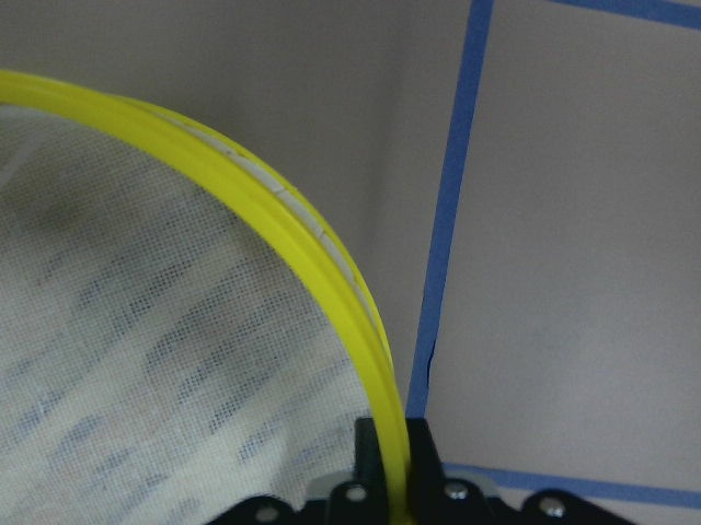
* **the spot at pixel [547, 457] depth from viewpoint:** 26.4 centimeters
* **the spot at pixel [541, 494] depth:** 10.9 centimeters
* **range to the spot at pixel [664, 289]:** 25.3 centimeters
